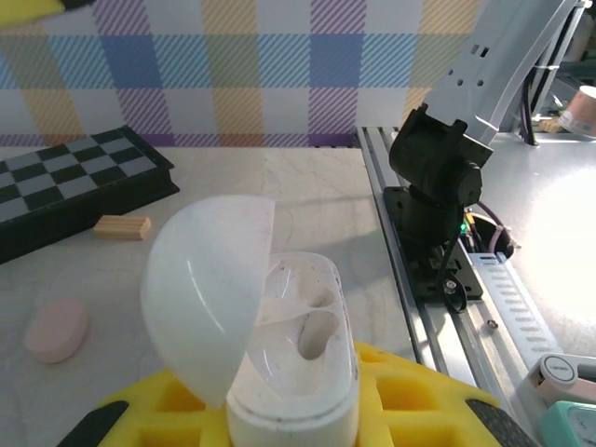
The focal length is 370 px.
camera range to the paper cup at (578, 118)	25in
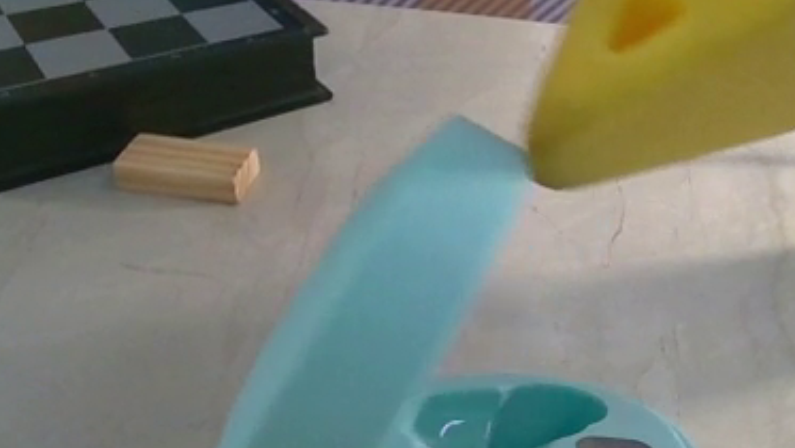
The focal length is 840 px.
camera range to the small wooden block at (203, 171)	15in
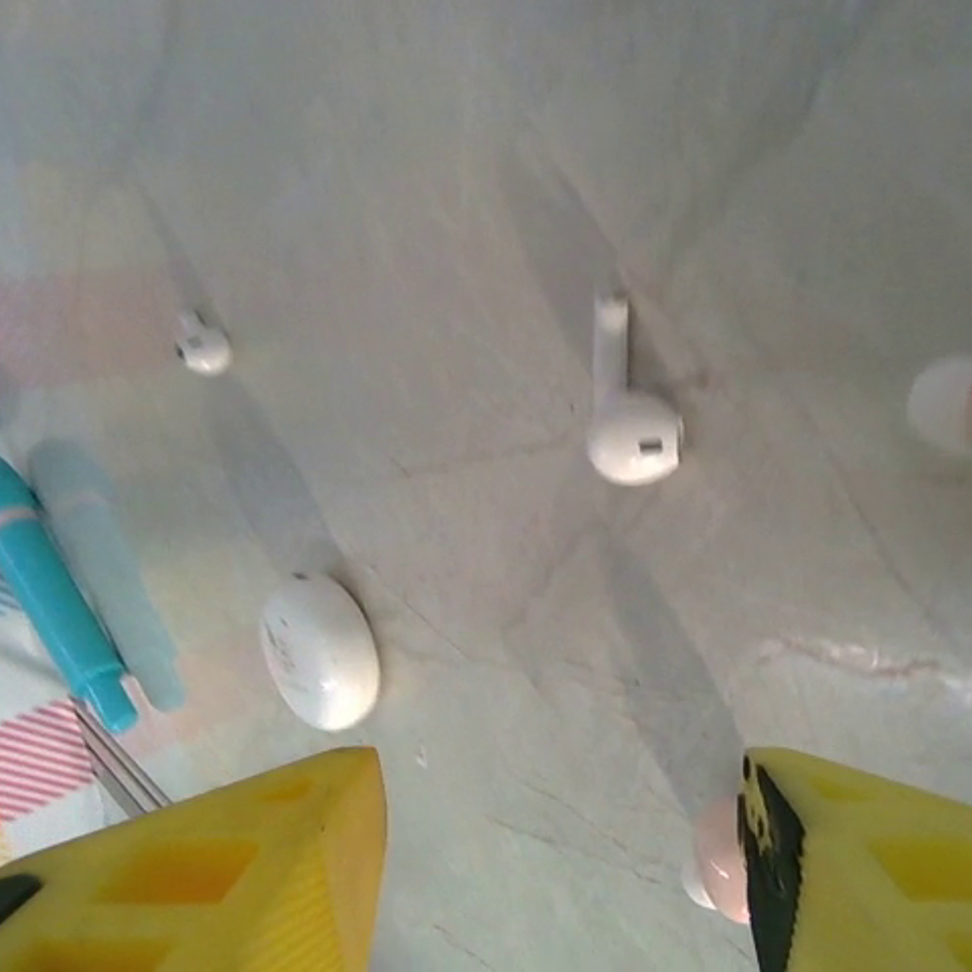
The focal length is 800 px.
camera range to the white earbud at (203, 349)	10in
